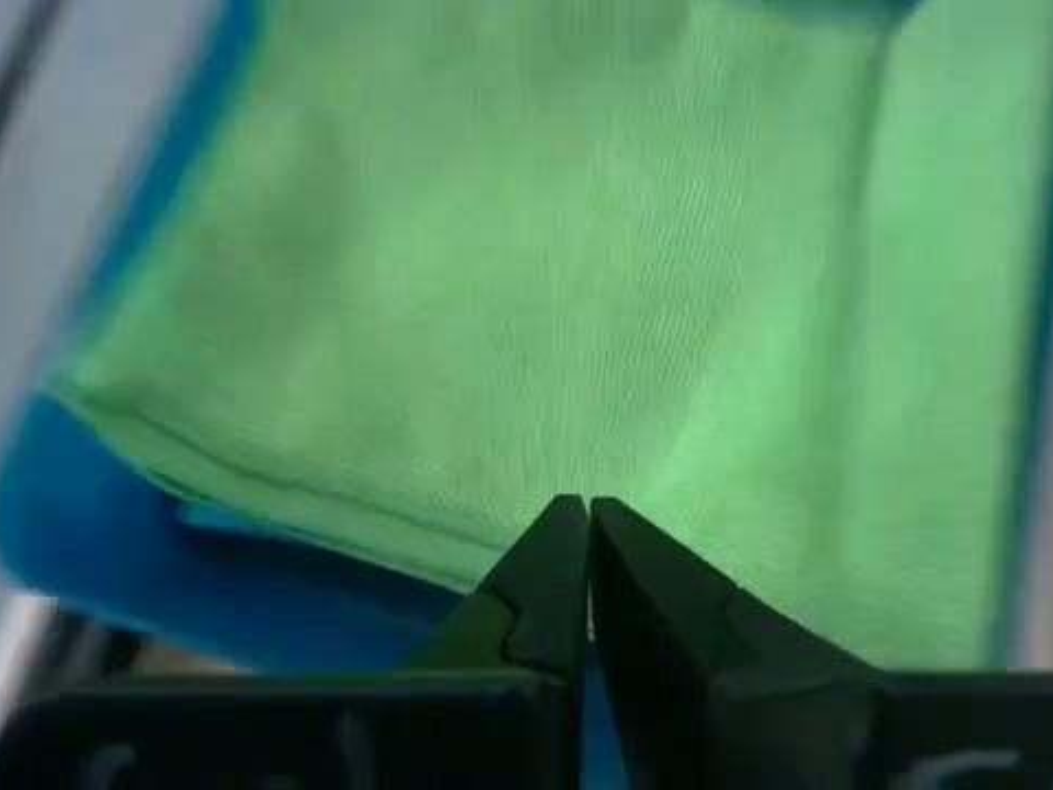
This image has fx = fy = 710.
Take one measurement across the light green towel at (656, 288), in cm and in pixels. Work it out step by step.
Real size ≈ 16.5 cm
Edge pixels: (168, 223), (1024, 338)
Apparent size = √((1024 − 168)² + (338 − 223)²) = 864 px
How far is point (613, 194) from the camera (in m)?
0.16
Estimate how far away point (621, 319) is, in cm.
15.5
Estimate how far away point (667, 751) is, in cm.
6.6
